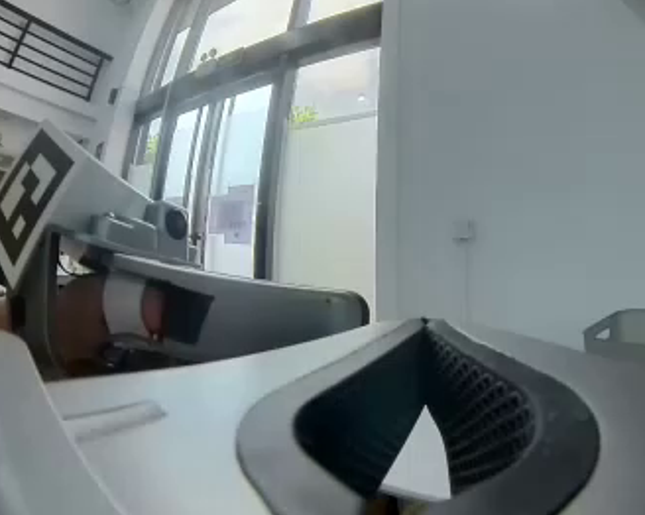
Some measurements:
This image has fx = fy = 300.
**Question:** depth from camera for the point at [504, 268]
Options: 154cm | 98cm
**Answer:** 98cm

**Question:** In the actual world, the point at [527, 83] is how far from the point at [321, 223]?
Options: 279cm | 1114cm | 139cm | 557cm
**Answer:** 139cm

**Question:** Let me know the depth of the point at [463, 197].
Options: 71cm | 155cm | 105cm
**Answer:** 105cm

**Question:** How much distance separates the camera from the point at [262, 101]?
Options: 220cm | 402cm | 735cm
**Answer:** 220cm

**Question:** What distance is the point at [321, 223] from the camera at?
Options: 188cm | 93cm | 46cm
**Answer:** 188cm

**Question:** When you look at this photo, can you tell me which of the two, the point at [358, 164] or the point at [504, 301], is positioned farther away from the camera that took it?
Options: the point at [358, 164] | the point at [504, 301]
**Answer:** the point at [358, 164]

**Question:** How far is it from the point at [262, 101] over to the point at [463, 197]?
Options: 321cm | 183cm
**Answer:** 183cm

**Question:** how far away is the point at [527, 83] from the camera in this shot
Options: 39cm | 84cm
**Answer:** 84cm

